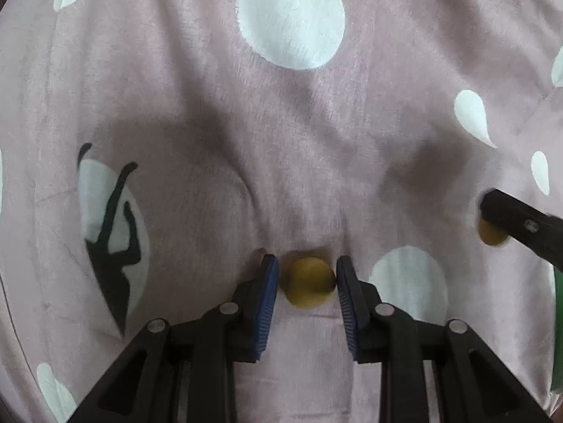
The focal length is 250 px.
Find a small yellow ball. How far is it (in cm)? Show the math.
Pixel: (307, 282)
Endpoints: (285, 296), (331, 267)
Size in pixels = √((331 − 285)² + (296 − 267)²) = 54 px
Actual size ≈ 2.7 cm
Depth = focal length × actual size ÷ size in pixels = 250 × 2.7 ÷ 54 = 12.5 cm
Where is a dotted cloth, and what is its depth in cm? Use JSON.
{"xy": [191, 120], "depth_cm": 9.5}
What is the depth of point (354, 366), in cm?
11.9
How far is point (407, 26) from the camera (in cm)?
13.5
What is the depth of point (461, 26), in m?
0.128
